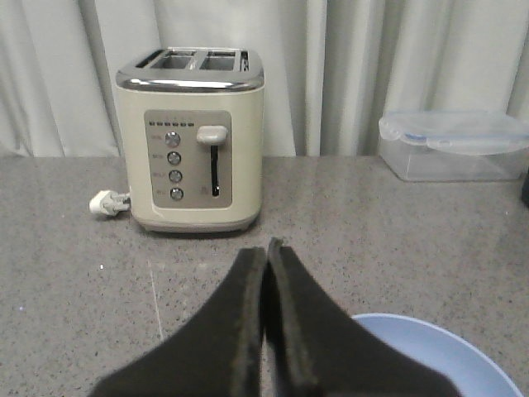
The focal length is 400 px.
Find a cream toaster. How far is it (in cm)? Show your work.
Location: (190, 102)
Edge pixels: (122, 139), (262, 139)
Apparent size = 262 - 122 = 140 px
Actual size ~ 14.2 cm
Distance from the camera = focal length * actual size / apparent size = 400 * 14.2 / 140 = 40.6 cm
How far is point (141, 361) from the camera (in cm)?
6.4
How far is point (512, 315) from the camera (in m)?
0.37
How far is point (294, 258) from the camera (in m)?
0.11
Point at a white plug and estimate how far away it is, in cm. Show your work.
Location: (109, 203)
Edge pixels: (108, 215), (111, 191)
Apparent size = sqrt((111 - 108)**2 + (215 - 191)**2) = 24 px
Actual size ~ 3.0 cm
Distance from the camera = focal length * actual size / apparent size = 400 * 3.0 / 24 = 50.0 cm
